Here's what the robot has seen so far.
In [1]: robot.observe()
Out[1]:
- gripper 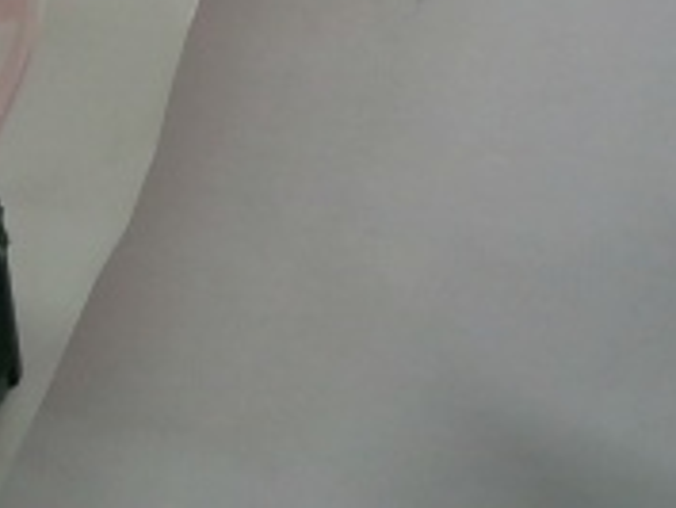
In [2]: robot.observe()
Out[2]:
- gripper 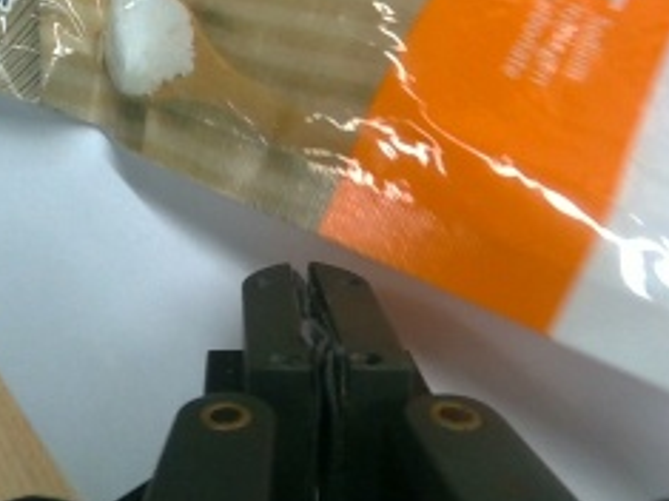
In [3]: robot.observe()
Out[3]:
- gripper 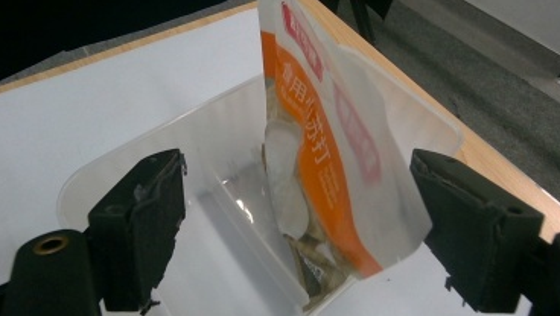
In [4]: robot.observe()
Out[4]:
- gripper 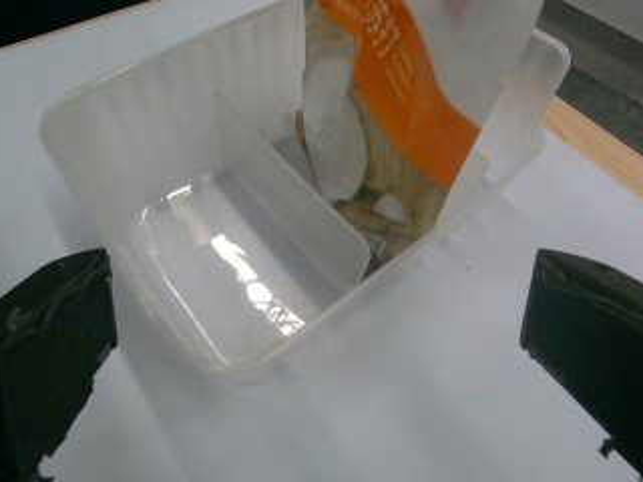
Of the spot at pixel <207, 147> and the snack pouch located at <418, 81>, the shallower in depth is the snack pouch located at <418, 81>.
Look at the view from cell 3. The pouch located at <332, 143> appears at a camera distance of sixteen centimetres.
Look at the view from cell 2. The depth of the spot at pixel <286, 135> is eleven centimetres.
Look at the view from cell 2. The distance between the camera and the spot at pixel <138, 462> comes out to twelve centimetres.
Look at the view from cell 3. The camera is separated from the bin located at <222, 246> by twenty-six centimetres.
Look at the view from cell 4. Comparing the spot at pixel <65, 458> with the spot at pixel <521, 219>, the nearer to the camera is the spot at pixel <65, 458>.
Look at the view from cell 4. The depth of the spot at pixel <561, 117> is thirty-seven centimetres.
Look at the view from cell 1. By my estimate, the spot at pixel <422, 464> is fifteen centimetres from the camera.
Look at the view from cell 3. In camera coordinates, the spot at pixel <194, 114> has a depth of twenty-two centimetres.
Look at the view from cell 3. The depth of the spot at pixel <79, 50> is one hundred fifteen centimetres.
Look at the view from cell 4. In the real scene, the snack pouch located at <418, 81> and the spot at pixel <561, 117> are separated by twenty-seven centimetres, point to point.
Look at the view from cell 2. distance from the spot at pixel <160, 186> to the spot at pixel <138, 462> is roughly six centimetres
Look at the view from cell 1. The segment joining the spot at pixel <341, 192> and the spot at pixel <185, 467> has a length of six centimetres.
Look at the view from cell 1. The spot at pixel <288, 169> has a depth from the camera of seventeen centimetres.
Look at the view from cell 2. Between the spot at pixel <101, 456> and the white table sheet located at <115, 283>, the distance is four centimetres.
